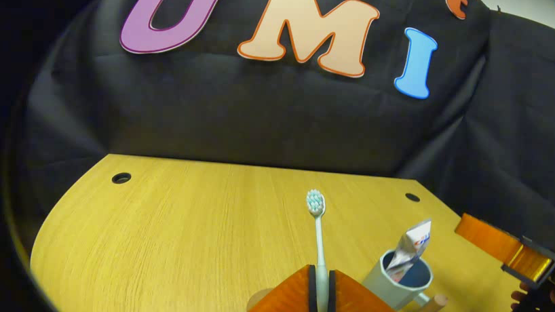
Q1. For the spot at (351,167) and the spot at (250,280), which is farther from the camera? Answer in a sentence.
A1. The spot at (351,167) lies farther out.

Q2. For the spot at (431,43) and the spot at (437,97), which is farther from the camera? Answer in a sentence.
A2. The spot at (437,97) lies farther out.

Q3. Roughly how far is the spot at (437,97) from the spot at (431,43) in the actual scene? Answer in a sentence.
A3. My estimate is 229 mm.

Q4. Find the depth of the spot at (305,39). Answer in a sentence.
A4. It's roughly 479 mm from the lens.

